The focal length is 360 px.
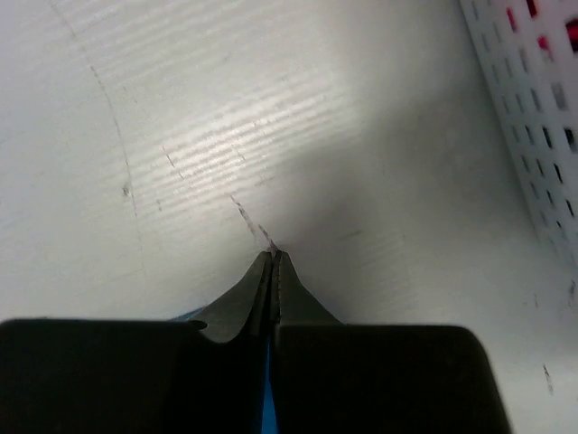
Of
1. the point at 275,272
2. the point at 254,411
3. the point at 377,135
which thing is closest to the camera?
the point at 254,411

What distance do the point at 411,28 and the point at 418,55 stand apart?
1.0cm

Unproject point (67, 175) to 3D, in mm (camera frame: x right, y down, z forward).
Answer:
(-93, -19, 146)

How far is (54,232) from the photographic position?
0.493 ft

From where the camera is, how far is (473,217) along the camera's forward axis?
14.5cm

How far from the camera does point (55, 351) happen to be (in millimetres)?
32

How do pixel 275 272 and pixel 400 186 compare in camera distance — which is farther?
pixel 400 186

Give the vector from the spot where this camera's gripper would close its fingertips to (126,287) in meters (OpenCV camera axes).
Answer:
(-0.065, 0.012, 0.004)

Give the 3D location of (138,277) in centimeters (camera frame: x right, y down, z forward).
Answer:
(-6.5, 2.4, 15.3)

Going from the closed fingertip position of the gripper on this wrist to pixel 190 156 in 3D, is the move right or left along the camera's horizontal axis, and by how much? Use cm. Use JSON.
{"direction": "left", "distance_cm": 3.4}

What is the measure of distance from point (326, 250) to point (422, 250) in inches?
1.58

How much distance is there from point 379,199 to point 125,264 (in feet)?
0.365

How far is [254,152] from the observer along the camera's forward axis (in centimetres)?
14.3

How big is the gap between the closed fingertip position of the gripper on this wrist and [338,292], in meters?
0.031

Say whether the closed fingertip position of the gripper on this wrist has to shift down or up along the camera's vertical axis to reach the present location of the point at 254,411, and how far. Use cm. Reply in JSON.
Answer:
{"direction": "down", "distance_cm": 2.4}

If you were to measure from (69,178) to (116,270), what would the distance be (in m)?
0.043

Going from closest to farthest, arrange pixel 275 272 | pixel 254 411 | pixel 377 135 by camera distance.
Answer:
pixel 254 411 < pixel 275 272 < pixel 377 135

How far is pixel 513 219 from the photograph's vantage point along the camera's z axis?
0.145m

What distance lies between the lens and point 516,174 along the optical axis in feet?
0.466

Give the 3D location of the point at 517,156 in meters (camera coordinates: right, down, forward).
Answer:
(0.085, -0.024, 0.130)

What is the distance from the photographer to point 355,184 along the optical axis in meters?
0.144

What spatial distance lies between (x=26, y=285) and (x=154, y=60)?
112mm

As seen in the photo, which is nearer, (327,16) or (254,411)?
(254,411)

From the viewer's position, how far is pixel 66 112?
142 millimetres

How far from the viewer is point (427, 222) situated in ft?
0.479

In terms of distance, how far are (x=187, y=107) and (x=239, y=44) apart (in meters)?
0.032
